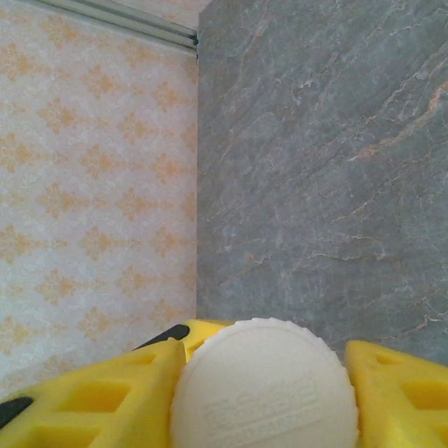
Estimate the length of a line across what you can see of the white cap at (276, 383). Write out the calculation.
Actual span ≈ 3.9 cm
Endpoints: (178, 383), (349, 383)
Span in the image = 349 - 178 = 171 px
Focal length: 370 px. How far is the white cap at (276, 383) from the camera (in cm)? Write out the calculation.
Distance from the camera = focal length * actual span / span in the image = 370 * 3.9 / 171 = 8.4 cm
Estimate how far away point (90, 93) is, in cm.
63.4
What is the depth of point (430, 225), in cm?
30.3
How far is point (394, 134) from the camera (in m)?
0.33
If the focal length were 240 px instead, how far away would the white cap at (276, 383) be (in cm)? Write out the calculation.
Distance from the camera = focal length * actual span / span in the image = 240 * 3.9 / 171 = 5.5 cm
